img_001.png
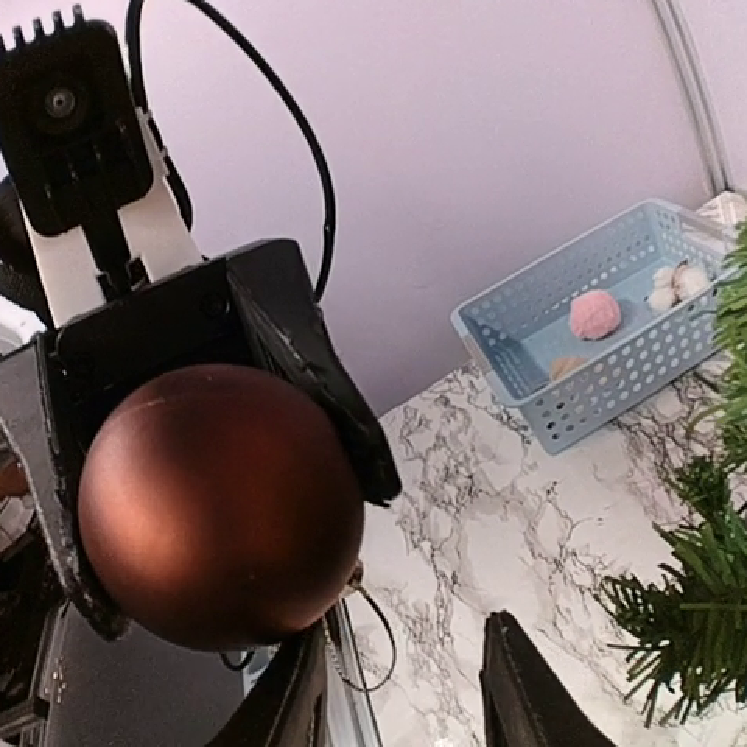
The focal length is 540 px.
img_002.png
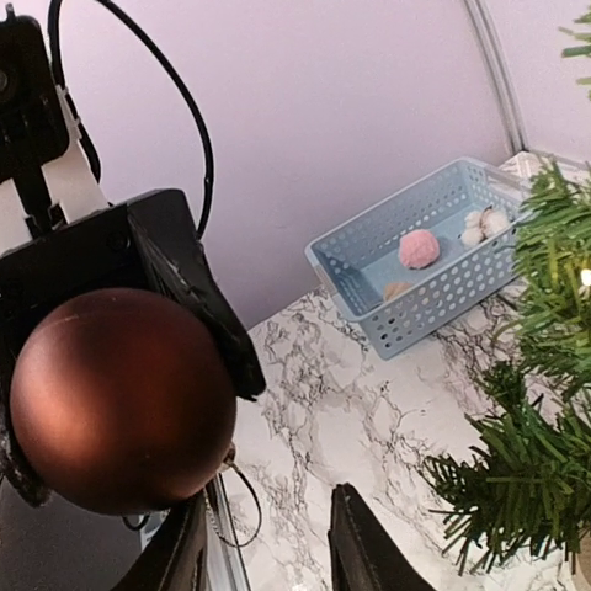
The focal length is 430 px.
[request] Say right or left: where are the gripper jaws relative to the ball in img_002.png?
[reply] right
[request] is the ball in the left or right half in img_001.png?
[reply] left
